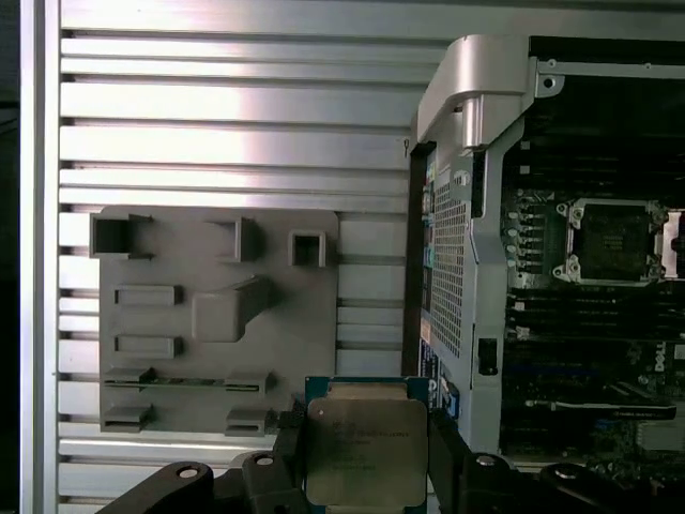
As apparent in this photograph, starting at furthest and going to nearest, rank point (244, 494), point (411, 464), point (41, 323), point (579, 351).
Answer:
point (41, 323) > point (579, 351) > point (411, 464) > point (244, 494)

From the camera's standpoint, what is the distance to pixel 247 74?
38.8cm

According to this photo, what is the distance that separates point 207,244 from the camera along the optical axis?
38.7 centimetres

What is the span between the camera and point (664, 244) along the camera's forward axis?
36.1cm

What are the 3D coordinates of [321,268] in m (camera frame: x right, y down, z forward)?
(-0.017, 0.006, 0.388)

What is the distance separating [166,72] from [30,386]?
1.056 ft

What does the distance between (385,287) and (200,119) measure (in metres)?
0.230

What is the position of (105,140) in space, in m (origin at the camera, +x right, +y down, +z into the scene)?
(-0.218, -0.112, 0.391)

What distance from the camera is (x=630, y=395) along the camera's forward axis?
12.40 inches

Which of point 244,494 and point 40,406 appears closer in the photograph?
point 244,494

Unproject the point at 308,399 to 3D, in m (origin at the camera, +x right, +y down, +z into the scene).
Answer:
(-0.011, 0.050, 0.152)

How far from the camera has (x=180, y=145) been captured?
390 millimetres

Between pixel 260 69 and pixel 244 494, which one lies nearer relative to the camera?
pixel 244 494

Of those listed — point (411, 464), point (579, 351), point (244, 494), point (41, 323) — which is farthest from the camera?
point (41, 323)

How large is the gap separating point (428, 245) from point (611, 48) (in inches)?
7.14

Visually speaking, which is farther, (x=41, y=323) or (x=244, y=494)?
(x=41, y=323)

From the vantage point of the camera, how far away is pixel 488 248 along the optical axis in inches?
8.96

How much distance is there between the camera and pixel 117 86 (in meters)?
0.389

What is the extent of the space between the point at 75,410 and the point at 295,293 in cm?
24.0

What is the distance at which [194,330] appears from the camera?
0.250 meters

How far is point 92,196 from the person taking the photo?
393 millimetres

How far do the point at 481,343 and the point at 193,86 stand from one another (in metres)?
0.336

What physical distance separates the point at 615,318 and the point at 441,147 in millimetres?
222
